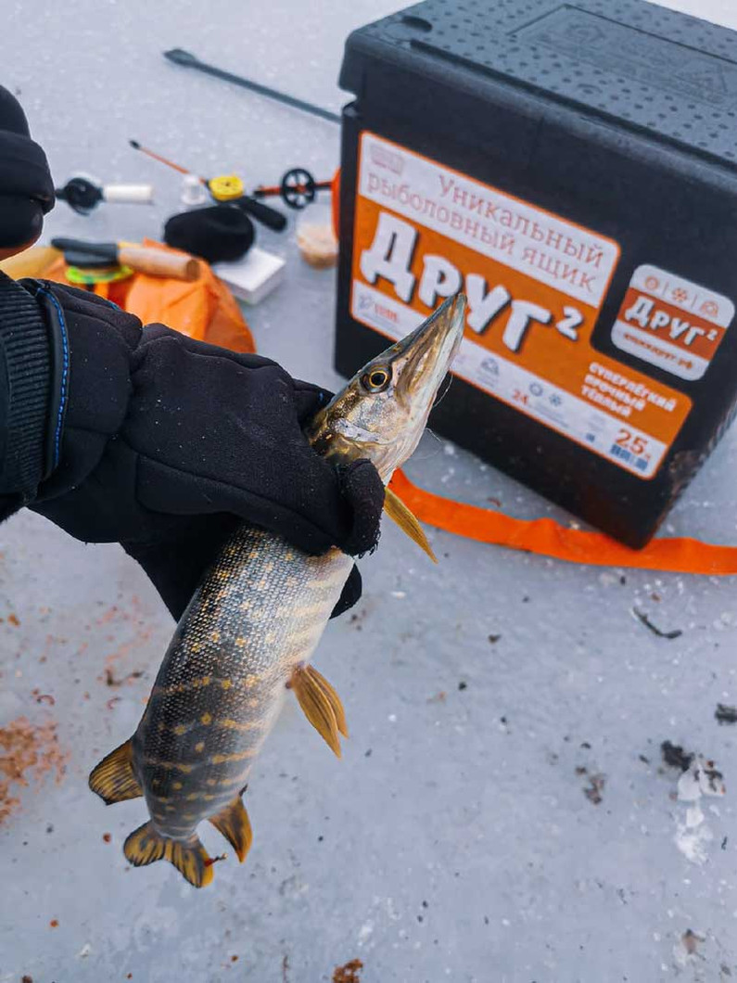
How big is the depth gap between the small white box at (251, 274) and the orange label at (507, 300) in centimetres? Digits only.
19.7

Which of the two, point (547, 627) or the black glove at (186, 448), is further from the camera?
point (547, 627)

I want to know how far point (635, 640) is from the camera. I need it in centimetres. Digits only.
68.6

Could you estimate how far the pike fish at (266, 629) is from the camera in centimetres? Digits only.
50.8

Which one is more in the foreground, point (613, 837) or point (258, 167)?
point (613, 837)

